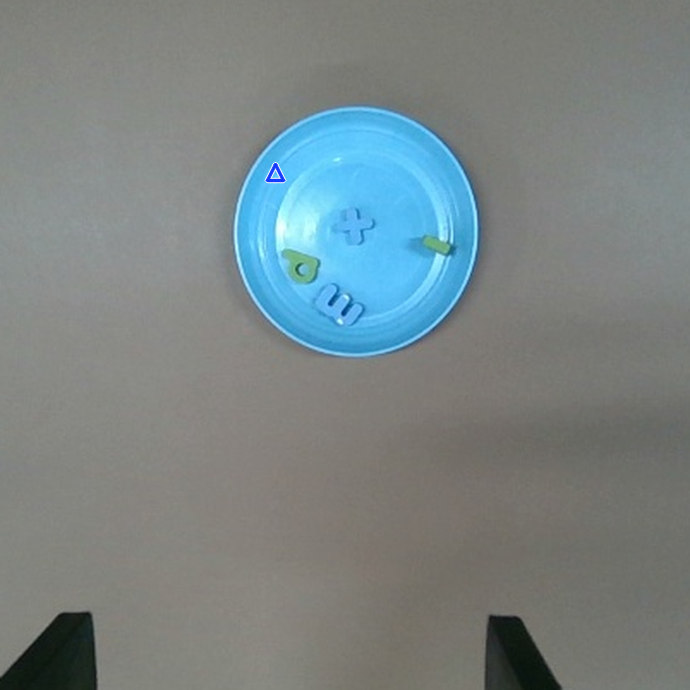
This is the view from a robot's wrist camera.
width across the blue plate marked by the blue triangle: 20 centimeters
